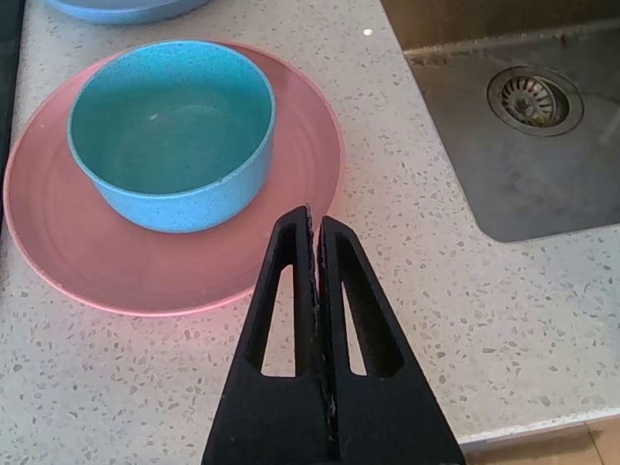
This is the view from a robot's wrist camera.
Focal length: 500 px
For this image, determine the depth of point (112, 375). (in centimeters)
About 21.8 centimeters.

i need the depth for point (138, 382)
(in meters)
Somewhere near 0.217 meters.

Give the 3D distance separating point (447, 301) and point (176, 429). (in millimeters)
Roughly 139 millimeters.

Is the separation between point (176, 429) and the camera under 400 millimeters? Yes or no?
yes

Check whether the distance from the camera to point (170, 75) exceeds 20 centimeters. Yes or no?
yes

